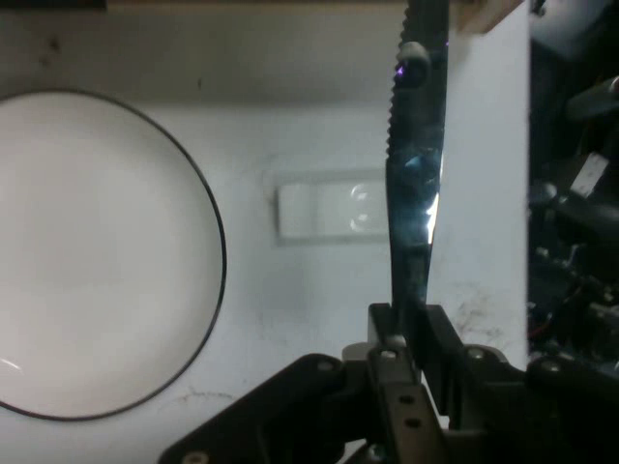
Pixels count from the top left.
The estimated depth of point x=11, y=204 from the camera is 34.7 centimetres.
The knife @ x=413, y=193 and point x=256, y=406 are 7.9 centimetres apart.
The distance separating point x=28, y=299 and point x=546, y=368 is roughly 31.3 centimetres.
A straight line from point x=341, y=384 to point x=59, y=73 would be 29.1 centimetres long.
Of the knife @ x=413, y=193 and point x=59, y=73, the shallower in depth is the knife @ x=413, y=193.
